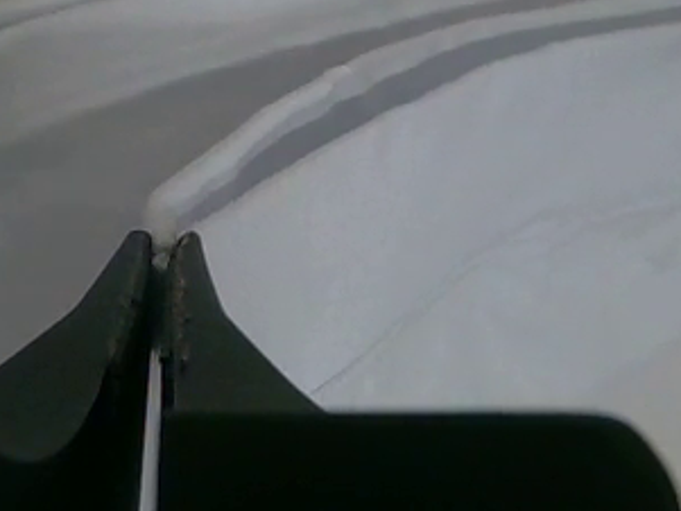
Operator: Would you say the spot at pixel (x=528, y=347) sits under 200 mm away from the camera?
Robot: No
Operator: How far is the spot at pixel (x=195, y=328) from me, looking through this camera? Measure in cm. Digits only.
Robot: 10.0
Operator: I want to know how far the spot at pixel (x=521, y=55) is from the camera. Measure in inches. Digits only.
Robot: 12.6
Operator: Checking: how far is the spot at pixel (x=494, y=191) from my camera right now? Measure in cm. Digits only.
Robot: 32.2
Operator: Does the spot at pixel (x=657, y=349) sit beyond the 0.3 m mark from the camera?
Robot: Yes
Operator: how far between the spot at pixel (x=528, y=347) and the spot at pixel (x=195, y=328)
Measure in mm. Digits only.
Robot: 275
